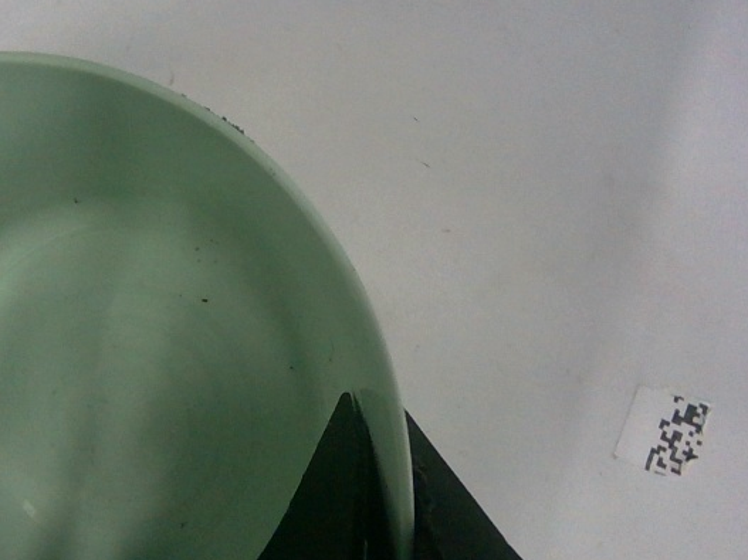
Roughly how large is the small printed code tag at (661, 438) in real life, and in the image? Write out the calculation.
Real size ≈ 1.8 cm
Edges: (651, 471), (676, 394)
Size in pixels = √((676 - 651)² + (471 - 394)²) = 81 px
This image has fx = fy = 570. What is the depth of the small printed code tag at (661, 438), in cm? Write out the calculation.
Distance from the camera = focal length · real size / size in pixels = 570 · 1.8 / 81 = 12.7 cm
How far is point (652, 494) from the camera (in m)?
0.125
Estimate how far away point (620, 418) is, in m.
0.127
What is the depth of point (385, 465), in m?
0.081
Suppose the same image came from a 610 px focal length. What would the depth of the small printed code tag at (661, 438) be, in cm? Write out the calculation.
Distance from the camera = focal length · real size / size in pixels = 610 · 1.8 / 81 = 13.6 cm
